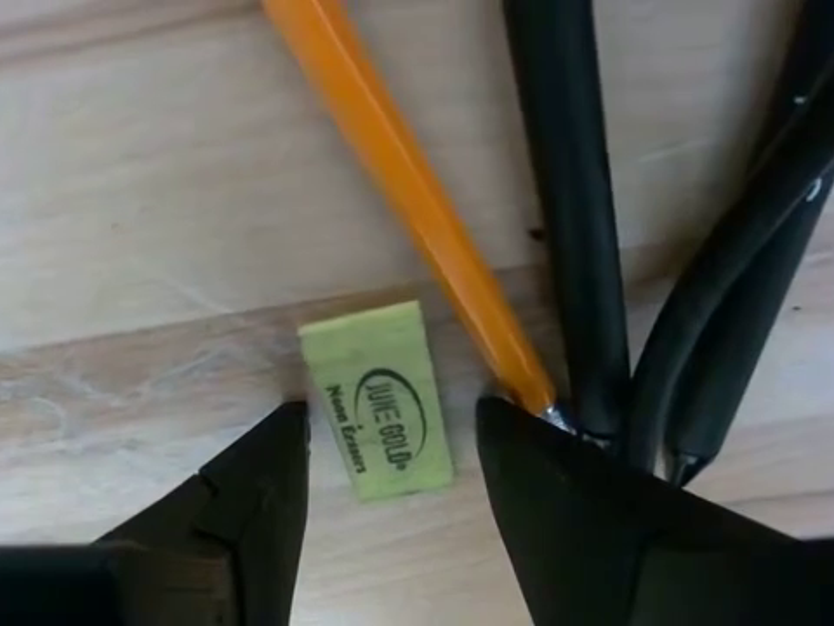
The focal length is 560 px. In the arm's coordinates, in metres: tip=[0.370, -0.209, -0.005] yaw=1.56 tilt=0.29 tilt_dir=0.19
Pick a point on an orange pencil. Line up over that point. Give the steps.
Orange pencil: pixel (405, 192)
Going straight down, the gripper lands at: (389, 416)
Offset right in the picture ≈ -0.002 m
Offset up in the picture ≈ 0.049 m
Picture right, in the arm's axes = (cos(yaw), sin(yaw)) = (cos(1.56), sin(1.56)) = (0.011, 1.000)
Picture up, in the arm's axes = (-sin(yaw), cos(yaw)) = (-1.000, 0.011)
Move = offset right × picture right + offset up × picture up = -0.002 × (0.011, 1.000) + 0.049 × (-1.000, 0.011) = (-0.049, -0.001) m
New position = tip + move = (0.370, -0.209) + (-0.049, -0.001) = (0.321, -0.210) m
Distance to move = √((-0.049)² + (-0.001)²) = 0.049 m
Already lined up (within 0.02 m)? 0.049 ≥ 0.02, so no
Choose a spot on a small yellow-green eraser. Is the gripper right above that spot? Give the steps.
Small yellow-green eraser: pixel (379, 418)
Going straight down, the gripper lands at: (389, 416)
Offset right in the picture ≈ -0.004 m
Offset up in the picture ≈ 0.009 m
Picture right, in the arm's axes = (cos(yaw), sin(yaw)) = (cos(1.56), sin(1.56)) = (0.011, 1.000)
Picture up, in the arm's axes = (-sin(yaw), cos(yaw)) = (-1.000, 0.011)
Move = offset right × picture right + offset up × picture up = -0.004 × (0.011, 1.000) + 0.009 × (-1.000, 0.011) = (-0.009, -0.004) m
New position = tip + move = (0.370, -0.209) + (-0.009, -0.004) = (0.361, -0.213) m
Distance to move = √((-0.009)² + (-0.004)²) = 0.010 m
Lined up (within 0.02 m)? 0.010 < 0.02, so yes
